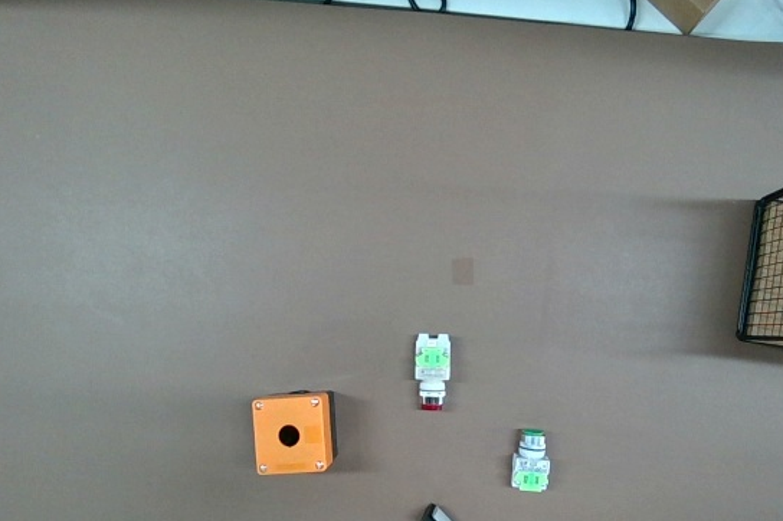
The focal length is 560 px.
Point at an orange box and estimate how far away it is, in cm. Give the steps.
Pixel: (294, 423)
Opposite edges: (253, 435), (334, 430)
Size in the image = sqrt((334 - 253)^2 + (435 - 430)^2) = 81 px
Physical size ≈ 8.1 cm
Depth = focal length * physical size / size in the image = 560 * 8.1 / 81 = 56.0 cm
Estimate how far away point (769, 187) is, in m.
0.61
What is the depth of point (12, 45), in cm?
61.3
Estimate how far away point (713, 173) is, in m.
0.61
